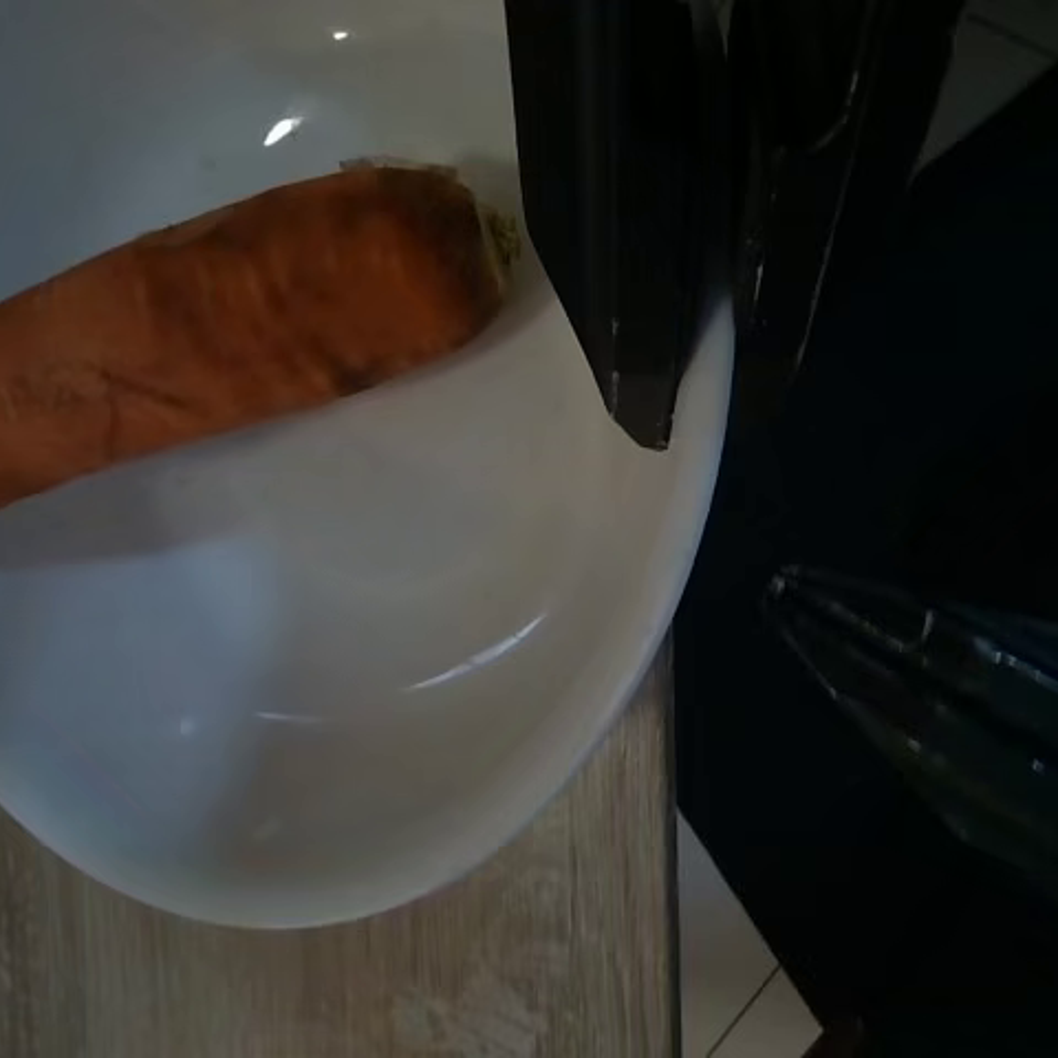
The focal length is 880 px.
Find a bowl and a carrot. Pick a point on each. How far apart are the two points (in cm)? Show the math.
Bowl: at (338, 726), depth ≈ 14.2 cm
Carrot: at (164, 331), depth ≈ 11.9 cm
Offset across the image ≈ 6.1 cm
Depth offset = 14.2 - 11.9 = 2.3 cm
Distance = √(offset across the image² + depth offset²) = √(6.1² + 2.3²) = 6.5 cm
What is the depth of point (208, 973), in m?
0.206
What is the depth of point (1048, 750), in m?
0.090
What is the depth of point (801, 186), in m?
0.065
